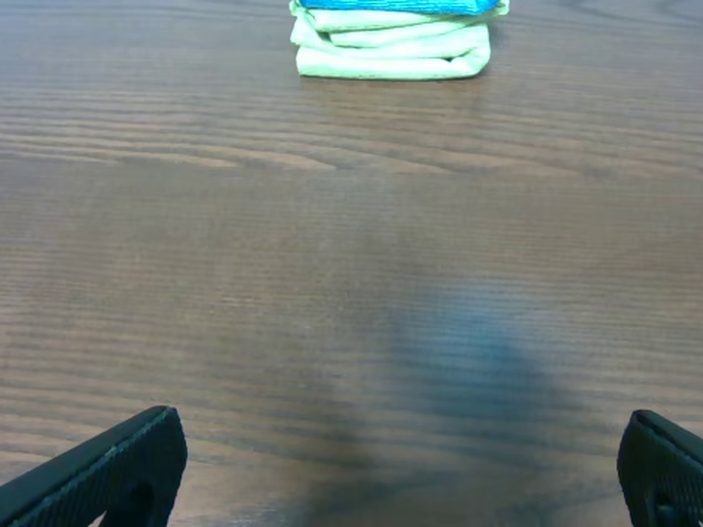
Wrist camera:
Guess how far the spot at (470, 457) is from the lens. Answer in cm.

Approximately 19 cm.

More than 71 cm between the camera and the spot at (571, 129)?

No

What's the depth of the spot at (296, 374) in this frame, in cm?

22 cm from the camera.

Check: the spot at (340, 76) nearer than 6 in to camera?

No

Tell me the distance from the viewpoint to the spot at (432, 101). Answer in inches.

The spot at (432, 101) sits about 14 in away.

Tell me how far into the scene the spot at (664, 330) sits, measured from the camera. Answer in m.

Roughly 0.22 m.

